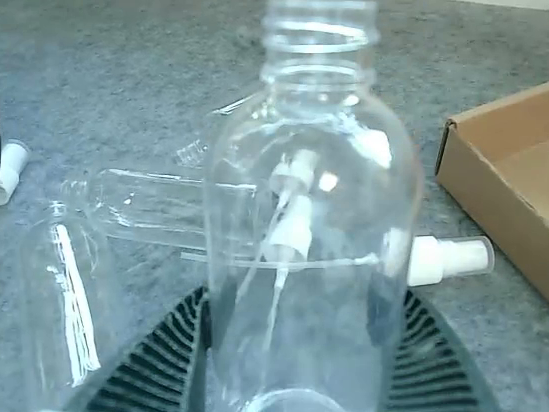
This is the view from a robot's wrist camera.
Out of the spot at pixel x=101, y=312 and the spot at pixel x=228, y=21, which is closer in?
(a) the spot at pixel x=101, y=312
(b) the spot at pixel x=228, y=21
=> (a)
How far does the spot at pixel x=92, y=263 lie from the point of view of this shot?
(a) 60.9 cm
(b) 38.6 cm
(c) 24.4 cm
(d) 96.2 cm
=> (c)
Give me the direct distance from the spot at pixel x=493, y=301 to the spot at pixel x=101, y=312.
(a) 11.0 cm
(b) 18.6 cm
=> (b)
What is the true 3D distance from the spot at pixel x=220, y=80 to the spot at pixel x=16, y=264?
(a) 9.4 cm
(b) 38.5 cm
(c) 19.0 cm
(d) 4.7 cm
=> (c)
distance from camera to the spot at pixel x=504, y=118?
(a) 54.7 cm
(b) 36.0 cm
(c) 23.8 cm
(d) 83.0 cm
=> (c)
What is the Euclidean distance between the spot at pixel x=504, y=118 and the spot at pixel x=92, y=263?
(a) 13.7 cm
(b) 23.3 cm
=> (b)
